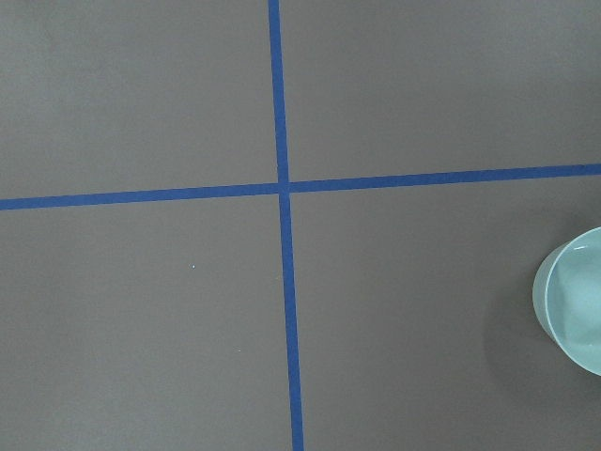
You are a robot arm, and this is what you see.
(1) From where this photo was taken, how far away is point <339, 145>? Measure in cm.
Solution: About 40.0 cm.
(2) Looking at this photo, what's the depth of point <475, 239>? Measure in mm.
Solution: It's 391 mm away.
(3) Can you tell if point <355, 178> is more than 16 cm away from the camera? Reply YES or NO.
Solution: YES
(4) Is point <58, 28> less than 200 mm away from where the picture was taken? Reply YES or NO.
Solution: NO
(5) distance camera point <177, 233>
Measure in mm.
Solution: Its depth is about 404 mm.
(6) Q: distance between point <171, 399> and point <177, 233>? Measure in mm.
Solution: approx 152 mm
